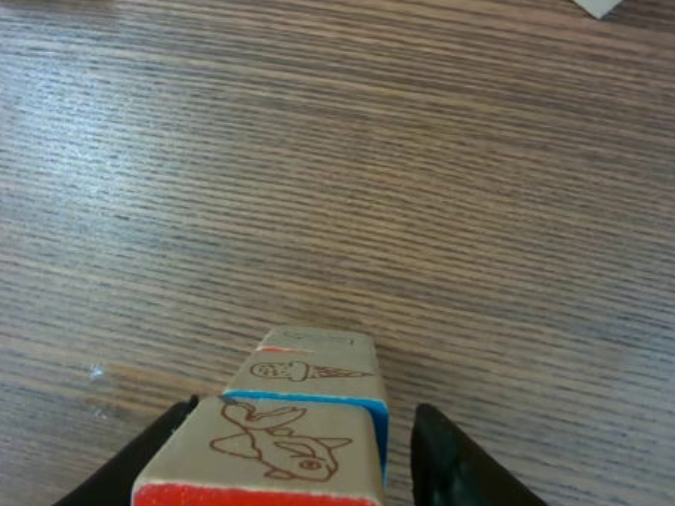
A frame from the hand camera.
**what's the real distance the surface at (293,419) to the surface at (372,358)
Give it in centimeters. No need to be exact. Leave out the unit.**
4

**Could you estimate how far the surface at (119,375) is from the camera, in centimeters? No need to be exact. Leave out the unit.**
15

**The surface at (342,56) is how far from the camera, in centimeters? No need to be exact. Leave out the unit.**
14

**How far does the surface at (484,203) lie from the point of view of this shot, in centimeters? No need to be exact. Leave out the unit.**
14

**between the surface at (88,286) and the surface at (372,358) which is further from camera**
surface at (88,286)

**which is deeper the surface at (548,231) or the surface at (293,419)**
surface at (548,231)

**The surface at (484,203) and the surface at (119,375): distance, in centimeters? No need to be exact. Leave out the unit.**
12

